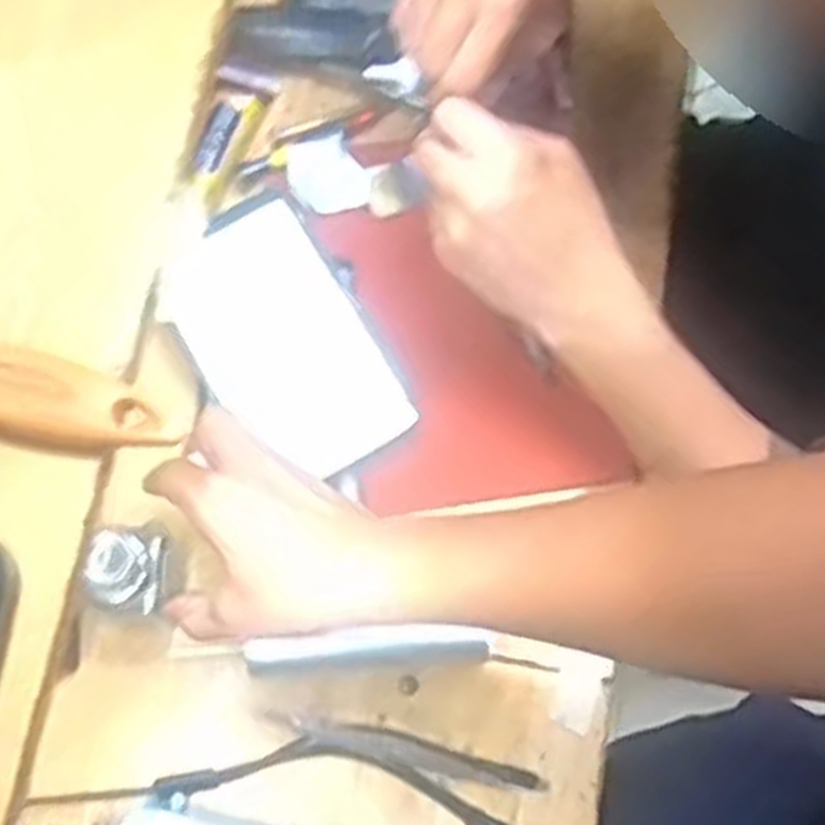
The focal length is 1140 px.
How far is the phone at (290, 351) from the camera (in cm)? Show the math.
Opposite edges: (211, 220), (363, 460)
Actual size across the view ≈ 17.7 cm
Size in the image = √((363 - 211)² + (460 - 220)²) = 284 px
Distance = focal length · actual size / size in the image = 1140 · 17.7 / 284 = 71.0 cm
